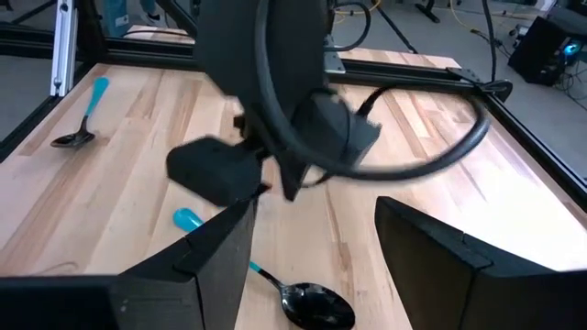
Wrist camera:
Checking: how far is the surface at (536,42) from my camera right now?
[a] 298.2 centimetres
[b] 418.3 centimetres
[a] 298.2 centimetres
Checking: how far is the surface at (472,36) from my camera right now?
[a] 389.7 centimetres
[b] 207.1 centimetres
[a] 389.7 centimetres
Checking: how far is the surface at (433,211) from my camera right now?
[a] 20.2 centimetres
[b] 65.1 centimetres
[c] 36.3 centimetres
[c] 36.3 centimetres
Checking: how far is the surface at (233,228) from my camera right now?
[a] 24.2 centimetres
[b] 8.0 centimetres
[c] 16.7 centimetres
[d] 11.6 centimetres
[b] 8.0 centimetres
Checking: how far is the surface at (348,270) from my camera right now?
[a] 19.6 centimetres
[b] 29.3 centimetres
[b] 29.3 centimetres
